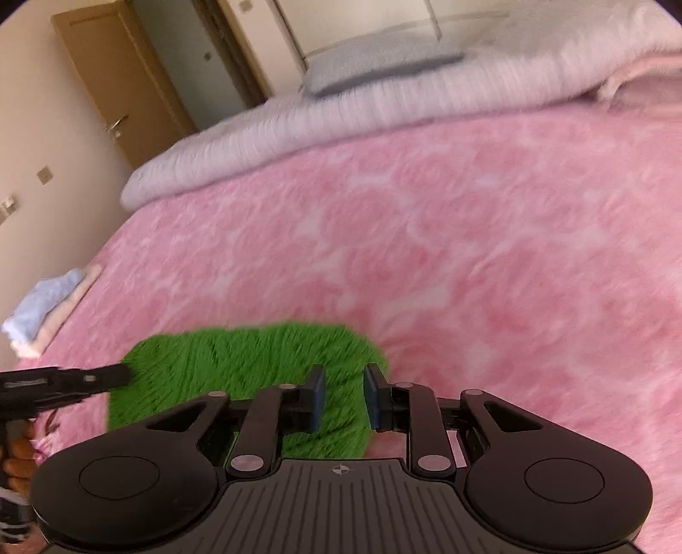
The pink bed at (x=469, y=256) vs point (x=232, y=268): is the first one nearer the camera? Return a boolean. True
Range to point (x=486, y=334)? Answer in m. 0.220m.
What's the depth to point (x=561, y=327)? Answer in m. 0.194m.
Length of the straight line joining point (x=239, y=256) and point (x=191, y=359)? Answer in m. 0.259m.
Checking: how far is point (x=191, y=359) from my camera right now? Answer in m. 0.218m.
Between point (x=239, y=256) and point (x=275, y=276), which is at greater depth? Point (x=239, y=256).
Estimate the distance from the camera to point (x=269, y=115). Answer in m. 0.737m.
